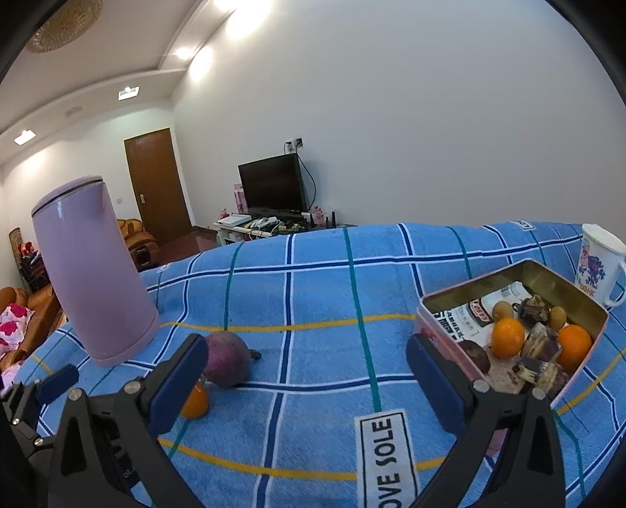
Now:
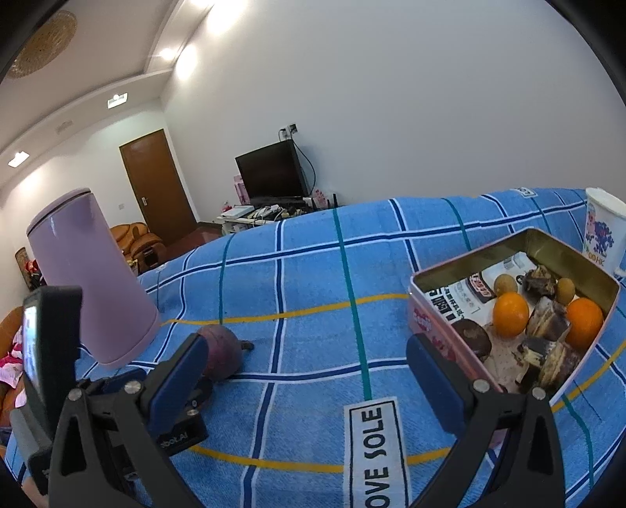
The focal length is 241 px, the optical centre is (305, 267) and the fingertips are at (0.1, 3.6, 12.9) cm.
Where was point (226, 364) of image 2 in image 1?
[236, 372]
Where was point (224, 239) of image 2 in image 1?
[232, 246]
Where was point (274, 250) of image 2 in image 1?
[283, 262]
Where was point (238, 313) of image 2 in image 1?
[243, 321]
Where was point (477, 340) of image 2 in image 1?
[478, 359]
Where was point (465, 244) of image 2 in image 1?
[466, 272]
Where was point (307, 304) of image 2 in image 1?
[316, 318]
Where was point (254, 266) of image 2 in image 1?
[263, 276]
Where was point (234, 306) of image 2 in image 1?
[240, 315]
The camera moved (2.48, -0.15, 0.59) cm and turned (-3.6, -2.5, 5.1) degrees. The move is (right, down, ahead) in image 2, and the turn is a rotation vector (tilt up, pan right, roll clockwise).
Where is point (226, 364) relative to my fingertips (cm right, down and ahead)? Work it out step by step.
Same point in image 1: (236, 372)
Lens distortion: too large to triangulate
Depth ≈ 18.4 cm
Right of the camera ≈ -6.7 cm
Down from the camera ≈ 8.2 cm
From the fingertips = (right, down, depth) − fingertips = (-6.7, 8.2, 18.4) − (0.1, 3.6, 12.9) = (-6.8, 4.6, 5.5) cm
Between the fingers? no
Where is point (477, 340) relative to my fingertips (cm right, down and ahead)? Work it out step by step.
Same point in image 1: (478, 359)
Lens distortion: too large to triangulate
Depth ≈ 13.4 cm
Right of the camera ≈ 12.3 cm
Down from the camera ≈ 5.2 cm
From the fingertips = (right, down, depth) − fingertips = (12.3, 5.2, 13.4) − (0.1, 3.6, 12.9) = (12.2, 1.6, 0.5) cm
Between the fingers? no
